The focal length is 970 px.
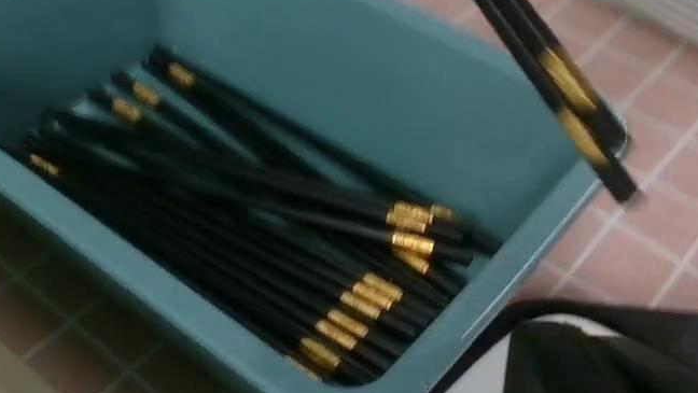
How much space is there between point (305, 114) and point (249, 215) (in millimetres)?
80

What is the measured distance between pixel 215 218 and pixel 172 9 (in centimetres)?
14.5

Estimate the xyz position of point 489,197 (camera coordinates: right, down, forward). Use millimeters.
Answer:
(69, 0, 496)

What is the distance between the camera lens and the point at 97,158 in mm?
503

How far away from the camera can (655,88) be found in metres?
0.618

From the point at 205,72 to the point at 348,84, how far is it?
0.094 m

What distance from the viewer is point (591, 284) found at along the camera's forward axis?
0.504 m

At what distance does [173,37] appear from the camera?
57.1 cm

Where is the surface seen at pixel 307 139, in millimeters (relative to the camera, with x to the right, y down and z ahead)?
(-23, -31, 535)

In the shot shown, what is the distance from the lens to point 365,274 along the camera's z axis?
47.4 centimetres

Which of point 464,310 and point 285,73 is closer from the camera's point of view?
point 464,310

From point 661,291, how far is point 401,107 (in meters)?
0.155

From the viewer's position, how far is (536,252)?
38.5 cm

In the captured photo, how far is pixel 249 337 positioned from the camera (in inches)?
13.61

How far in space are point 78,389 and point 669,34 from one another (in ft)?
1.429

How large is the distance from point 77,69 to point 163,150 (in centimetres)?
7.1

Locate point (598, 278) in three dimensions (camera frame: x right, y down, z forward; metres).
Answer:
(0.122, 0.040, 0.508)

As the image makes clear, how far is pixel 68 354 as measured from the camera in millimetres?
426

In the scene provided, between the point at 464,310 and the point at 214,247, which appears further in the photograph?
the point at 214,247

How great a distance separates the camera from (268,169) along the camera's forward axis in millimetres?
506

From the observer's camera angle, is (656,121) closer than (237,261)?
No
